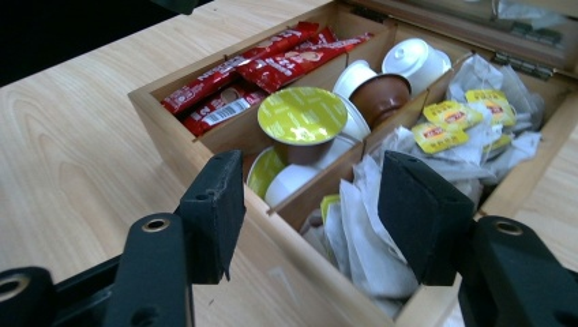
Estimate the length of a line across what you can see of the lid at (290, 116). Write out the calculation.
Real size ≈ 5.2 cm
Edge pixels: (258, 116), (346, 116)
Apparent size = 346 - 258 = 88 px
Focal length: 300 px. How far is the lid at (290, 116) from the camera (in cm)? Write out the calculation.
Distance from the camera = focal length * real size / apparent size = 300 * 5.2 / 88 = 17.7 cm
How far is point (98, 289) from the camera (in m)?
0.066
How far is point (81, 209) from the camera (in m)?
0.238
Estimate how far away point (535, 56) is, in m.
0.207
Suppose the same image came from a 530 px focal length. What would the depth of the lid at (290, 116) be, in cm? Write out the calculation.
Distance from the camera = focal length * real size / apparent size = 530 * 5.2 / 88 = 31.3 cm
